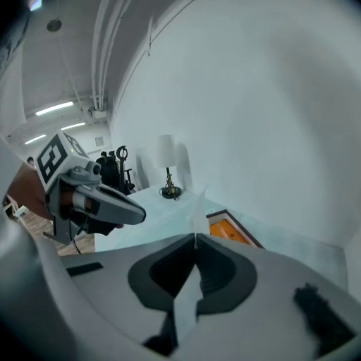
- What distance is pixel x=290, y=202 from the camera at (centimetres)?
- about 25.7cm
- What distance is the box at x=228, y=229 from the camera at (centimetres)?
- about 28.4cm
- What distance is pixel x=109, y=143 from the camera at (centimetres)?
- about 547.0cm
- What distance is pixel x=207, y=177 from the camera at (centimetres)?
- about 56.1cm
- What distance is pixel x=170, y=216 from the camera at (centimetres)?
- about 51.5cm
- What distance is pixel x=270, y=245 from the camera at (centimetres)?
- about 25.3cm
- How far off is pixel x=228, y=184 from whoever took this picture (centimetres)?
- about 46.3cm
